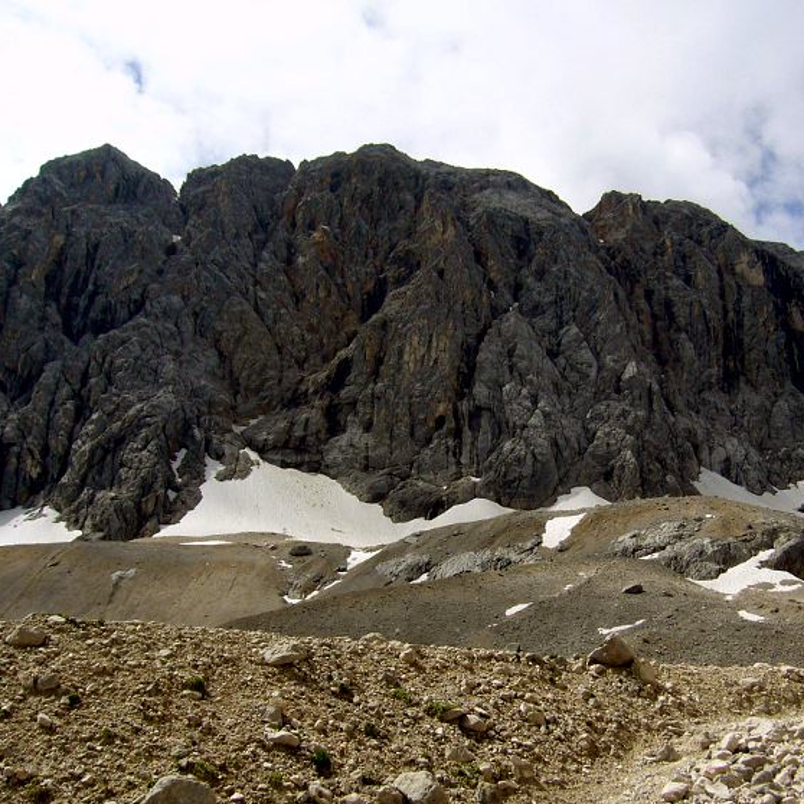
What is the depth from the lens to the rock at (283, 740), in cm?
900.0
